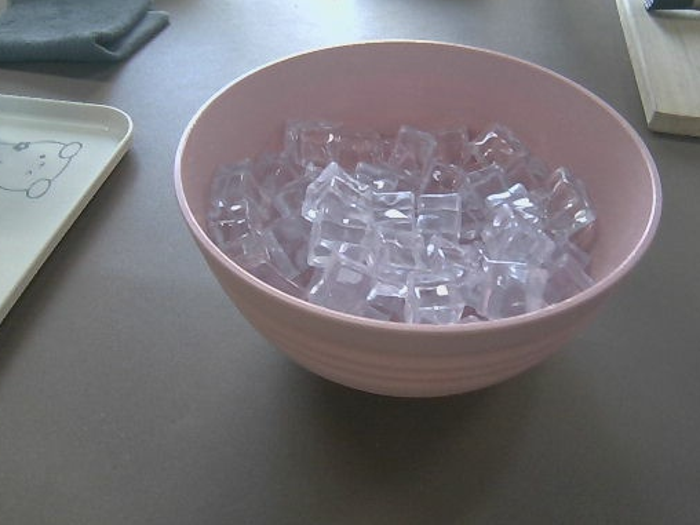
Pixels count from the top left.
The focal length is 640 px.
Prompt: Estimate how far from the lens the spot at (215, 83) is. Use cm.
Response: Estimated at 45.9 cm.

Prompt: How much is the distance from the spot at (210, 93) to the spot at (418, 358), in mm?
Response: Approximately 309 mm.

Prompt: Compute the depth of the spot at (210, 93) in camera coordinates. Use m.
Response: Somewhere near 0.450 m.

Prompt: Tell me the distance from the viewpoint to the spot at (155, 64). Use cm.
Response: Somewhere near 47.0 cm.

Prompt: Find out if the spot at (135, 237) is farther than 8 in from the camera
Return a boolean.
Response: true

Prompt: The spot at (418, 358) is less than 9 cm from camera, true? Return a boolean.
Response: false

